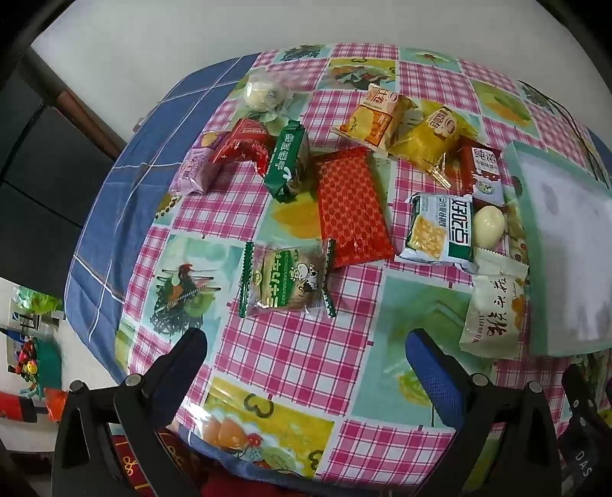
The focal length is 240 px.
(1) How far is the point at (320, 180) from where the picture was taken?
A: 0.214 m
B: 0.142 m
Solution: A
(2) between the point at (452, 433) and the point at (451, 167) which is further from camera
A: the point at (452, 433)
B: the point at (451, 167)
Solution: B
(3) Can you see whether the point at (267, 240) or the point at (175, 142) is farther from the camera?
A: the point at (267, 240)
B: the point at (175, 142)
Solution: B
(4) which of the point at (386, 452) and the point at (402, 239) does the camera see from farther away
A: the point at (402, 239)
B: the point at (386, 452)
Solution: A
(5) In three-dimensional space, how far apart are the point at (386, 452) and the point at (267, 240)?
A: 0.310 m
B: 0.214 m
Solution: B
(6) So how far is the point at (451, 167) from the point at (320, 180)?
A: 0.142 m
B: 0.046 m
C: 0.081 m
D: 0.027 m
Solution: A
